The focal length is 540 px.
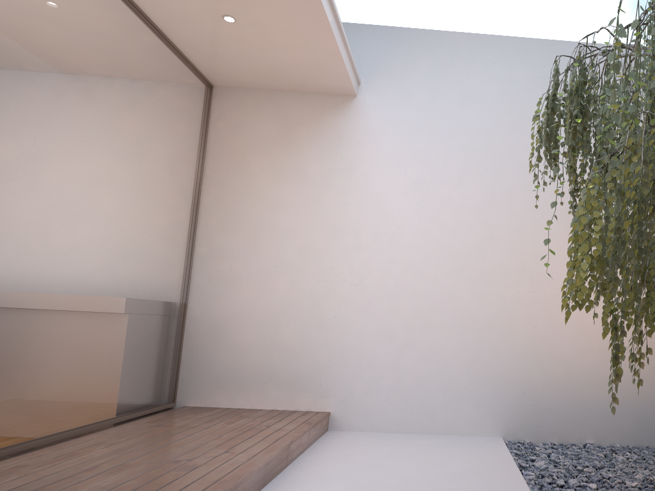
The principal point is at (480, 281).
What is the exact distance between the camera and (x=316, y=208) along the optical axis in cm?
417

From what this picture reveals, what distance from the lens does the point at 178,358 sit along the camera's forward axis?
13.1 feet

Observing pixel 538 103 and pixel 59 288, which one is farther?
pixel 59 288

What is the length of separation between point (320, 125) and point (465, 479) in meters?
2.91

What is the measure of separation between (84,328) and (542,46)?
12.2 ft

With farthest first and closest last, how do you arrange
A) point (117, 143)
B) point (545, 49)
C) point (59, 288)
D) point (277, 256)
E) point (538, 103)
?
point (545, 49) > point (277, 256) > point (117, 143) > point (59, 288) > point (538, 103)

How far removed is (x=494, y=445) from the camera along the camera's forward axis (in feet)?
12.4

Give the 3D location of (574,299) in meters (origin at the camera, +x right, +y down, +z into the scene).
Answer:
(0.28, 0.05, 1.58)

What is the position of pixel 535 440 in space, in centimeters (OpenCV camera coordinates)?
(46, 122, 412)

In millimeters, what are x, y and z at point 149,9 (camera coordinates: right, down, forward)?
(-1990, -1617, 3197)

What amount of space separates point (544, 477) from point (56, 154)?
3.09 metres

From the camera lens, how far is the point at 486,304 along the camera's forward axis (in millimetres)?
4187

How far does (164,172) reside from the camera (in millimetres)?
3596

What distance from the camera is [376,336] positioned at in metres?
4.11

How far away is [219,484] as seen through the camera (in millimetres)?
2155

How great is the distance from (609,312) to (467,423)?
2.81 metres

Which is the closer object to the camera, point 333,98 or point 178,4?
point 178,4

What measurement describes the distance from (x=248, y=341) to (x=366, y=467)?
63.0 inches

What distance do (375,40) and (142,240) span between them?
228cm

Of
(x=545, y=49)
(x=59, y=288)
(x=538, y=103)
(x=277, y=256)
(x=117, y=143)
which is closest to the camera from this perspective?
(x=538, y=103)

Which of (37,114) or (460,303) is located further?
(460,303)

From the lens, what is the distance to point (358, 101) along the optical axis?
4.26 metres

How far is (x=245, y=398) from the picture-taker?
401 cm
